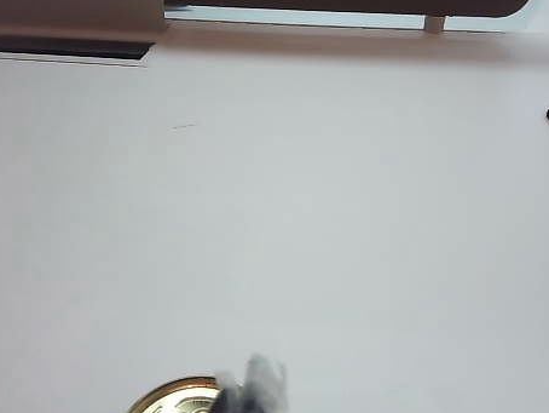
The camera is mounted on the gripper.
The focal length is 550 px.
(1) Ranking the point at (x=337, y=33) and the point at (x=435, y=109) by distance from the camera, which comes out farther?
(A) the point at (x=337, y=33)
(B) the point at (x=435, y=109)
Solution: A
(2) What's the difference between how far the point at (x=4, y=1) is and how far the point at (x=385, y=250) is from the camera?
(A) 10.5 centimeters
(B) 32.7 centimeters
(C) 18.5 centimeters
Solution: B
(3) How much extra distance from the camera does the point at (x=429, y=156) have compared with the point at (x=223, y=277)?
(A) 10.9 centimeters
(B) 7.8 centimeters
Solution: A
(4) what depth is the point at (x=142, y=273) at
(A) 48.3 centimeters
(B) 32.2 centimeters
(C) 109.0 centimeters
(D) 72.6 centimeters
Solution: B
